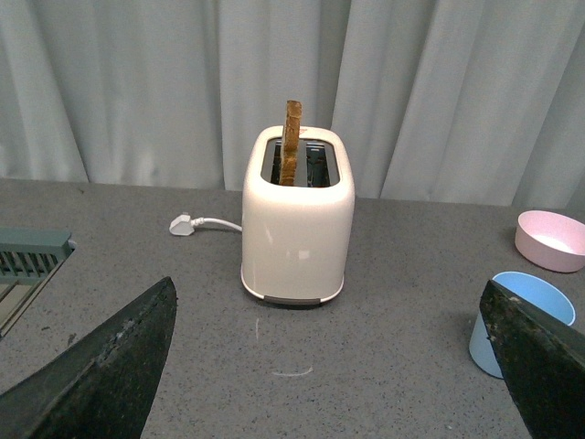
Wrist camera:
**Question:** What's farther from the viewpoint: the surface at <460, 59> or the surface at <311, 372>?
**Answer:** Between the surface at <460, 59> and the surface at <311, 372>, the object deeper in the scene is the surface at <460, 59>.

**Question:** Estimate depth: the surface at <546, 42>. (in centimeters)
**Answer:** The distance between the camera and the surface at <546, 42> comes out to 54.9 centimeters.

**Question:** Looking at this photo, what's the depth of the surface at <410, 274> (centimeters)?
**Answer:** The z-distance from the camera to the surface at <410, 274> is 53.0 centimeters.

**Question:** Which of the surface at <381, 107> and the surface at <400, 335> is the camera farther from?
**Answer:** Comparing how far the surface at <381, 107> and the surface at <400, 335> are from the camera, the farther is the surface at <381, 107>.

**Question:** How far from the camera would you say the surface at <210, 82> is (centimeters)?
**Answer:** The scene depth at the surface at <210, 82> is 60.3 centimeters.

